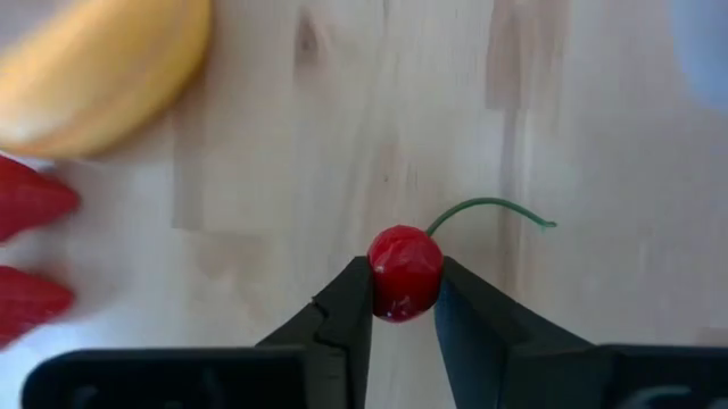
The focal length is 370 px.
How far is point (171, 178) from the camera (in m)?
0.135
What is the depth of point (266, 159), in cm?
13.0
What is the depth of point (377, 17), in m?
0.122
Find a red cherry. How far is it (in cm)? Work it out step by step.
Location: (405, 255)
Edge pixels: (406, 226), (406, 319)
Size in the image = 319 - 226 = 93 px
Physical size ≈ 2.5 cm
Depth = focal length * physical size / size in the image = 370 * 2.5 / 93 = 9.9 cm
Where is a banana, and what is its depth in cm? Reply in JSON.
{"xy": [97, 69], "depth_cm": 10.5}
